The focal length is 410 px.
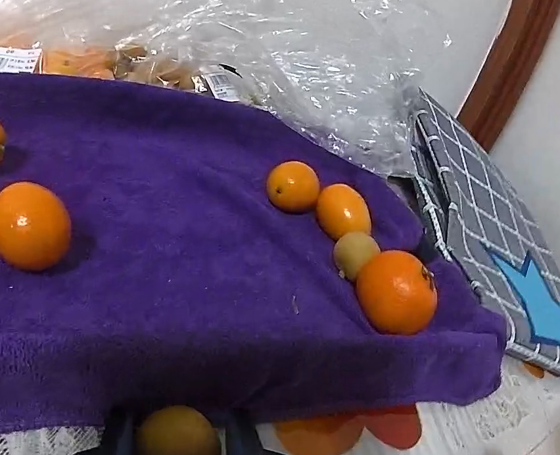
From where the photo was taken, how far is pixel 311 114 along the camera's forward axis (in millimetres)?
312

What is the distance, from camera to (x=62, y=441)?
0.096 metres

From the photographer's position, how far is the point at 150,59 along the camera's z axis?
30.6cm

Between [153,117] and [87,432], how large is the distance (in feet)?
0.681

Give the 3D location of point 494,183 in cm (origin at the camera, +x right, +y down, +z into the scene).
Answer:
(25.9, -6.5, 43.7)

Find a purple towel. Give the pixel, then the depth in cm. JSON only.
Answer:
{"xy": [121, 229], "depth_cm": 17.7}

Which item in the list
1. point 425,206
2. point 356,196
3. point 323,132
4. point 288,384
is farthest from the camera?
point 425,206

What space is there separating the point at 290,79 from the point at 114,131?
15.5 cm

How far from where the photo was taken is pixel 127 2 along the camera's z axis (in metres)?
0.307

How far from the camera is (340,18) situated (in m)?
0.298

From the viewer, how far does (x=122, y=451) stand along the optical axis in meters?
0.082

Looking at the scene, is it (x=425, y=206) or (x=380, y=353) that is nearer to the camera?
(x=380, y=353)

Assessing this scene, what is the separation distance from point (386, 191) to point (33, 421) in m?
0.254

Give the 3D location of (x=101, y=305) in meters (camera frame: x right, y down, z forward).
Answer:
(-0.066, 0.028, 0.138)

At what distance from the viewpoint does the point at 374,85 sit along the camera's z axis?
0.333m

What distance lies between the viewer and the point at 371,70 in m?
0.327

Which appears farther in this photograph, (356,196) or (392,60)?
(392,60)

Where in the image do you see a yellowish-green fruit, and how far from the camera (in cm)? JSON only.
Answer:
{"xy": [178, 444], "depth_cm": 9.6}

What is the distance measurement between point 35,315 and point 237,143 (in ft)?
0.639
